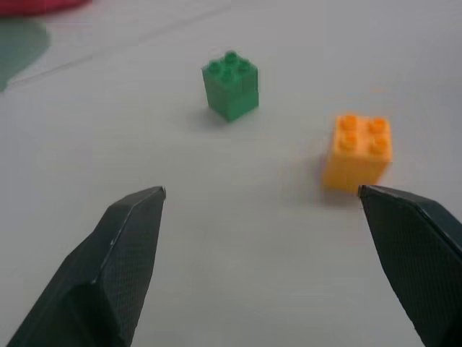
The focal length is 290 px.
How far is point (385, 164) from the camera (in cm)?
14.6
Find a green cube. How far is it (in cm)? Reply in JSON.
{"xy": [229, 76], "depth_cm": 19.4}
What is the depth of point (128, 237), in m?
0.068
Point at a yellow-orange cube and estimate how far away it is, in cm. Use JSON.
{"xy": [359, 155], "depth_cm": 14.8}
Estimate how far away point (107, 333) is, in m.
0.061
